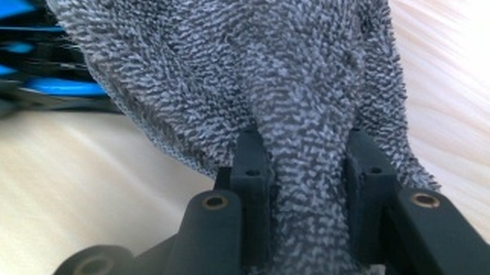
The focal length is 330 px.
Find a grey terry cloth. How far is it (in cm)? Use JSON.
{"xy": [253, 53], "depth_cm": 10.7}
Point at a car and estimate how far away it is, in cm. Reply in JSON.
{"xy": [2, 61], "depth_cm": 17.0}
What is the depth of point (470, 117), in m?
0.198
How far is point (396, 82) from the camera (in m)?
0.123
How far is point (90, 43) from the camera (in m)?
0.099
